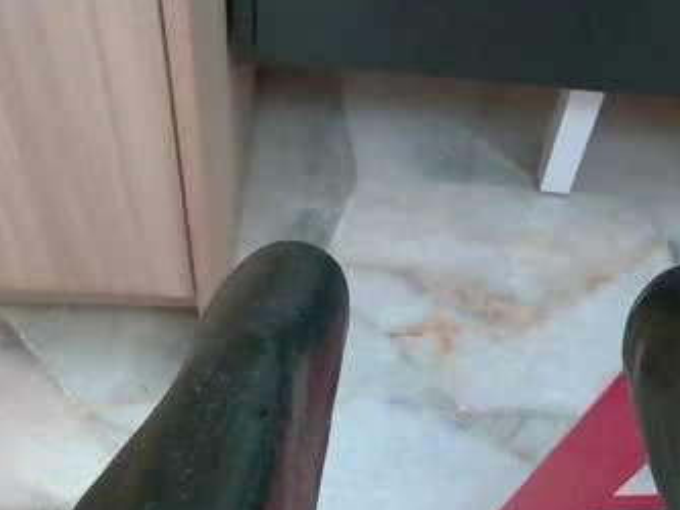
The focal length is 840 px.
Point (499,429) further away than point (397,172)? no
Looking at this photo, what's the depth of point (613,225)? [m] About 0.920 m from the camera.
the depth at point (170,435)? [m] It's roughly 0.066 m from the lens.
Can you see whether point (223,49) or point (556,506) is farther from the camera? The more distant is point (223,49).
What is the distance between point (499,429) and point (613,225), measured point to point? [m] 0.313 m
